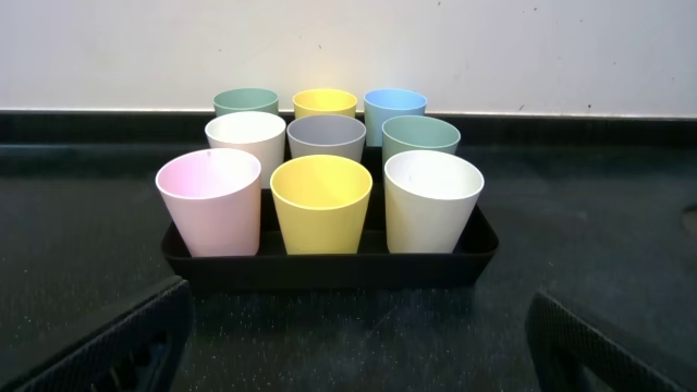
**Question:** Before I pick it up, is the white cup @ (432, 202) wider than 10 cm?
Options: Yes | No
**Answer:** No

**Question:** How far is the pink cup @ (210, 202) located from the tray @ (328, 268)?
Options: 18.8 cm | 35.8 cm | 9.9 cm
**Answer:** 9.9 cm

